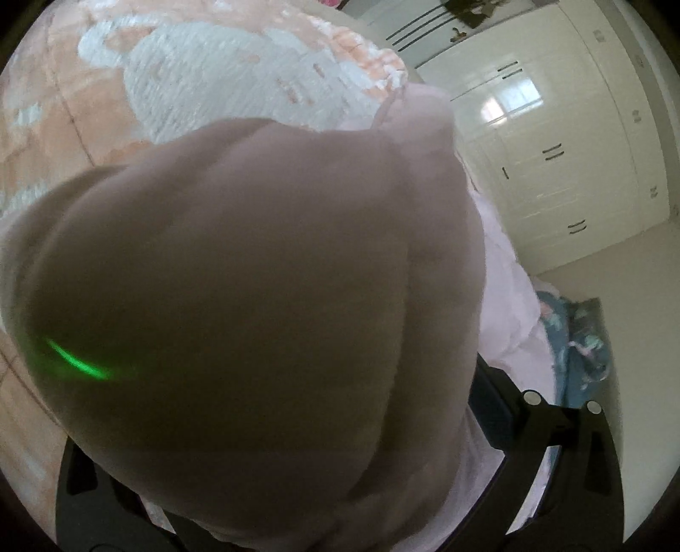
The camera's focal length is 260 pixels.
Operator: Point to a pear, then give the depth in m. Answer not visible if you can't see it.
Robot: not visible
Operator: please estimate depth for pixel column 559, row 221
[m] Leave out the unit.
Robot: 1.87
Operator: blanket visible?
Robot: Yes.
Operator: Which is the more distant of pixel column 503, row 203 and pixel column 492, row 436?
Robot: pixel column 503, row 203
